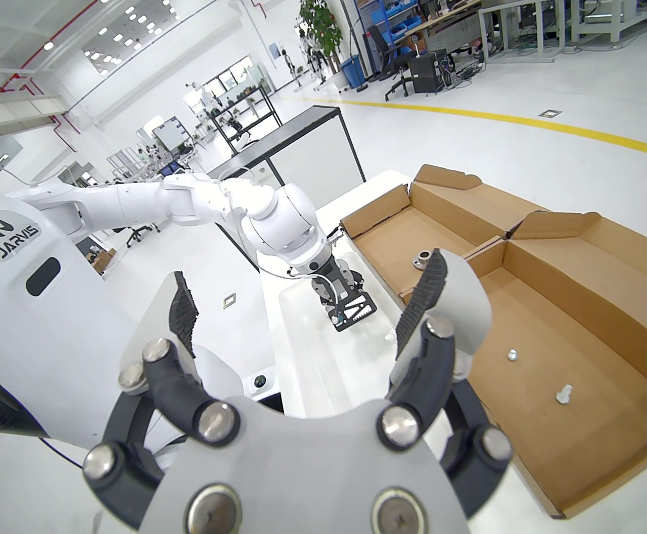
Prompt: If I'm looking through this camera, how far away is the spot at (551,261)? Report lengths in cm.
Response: 35.6

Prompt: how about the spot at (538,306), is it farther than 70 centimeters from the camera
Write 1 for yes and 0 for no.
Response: 0

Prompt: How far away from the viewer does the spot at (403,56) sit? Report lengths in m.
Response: 3.056

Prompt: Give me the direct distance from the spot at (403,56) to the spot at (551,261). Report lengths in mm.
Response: 3921

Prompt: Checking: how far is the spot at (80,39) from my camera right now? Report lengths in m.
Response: 4.074

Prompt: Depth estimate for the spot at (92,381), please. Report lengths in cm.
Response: 34.2

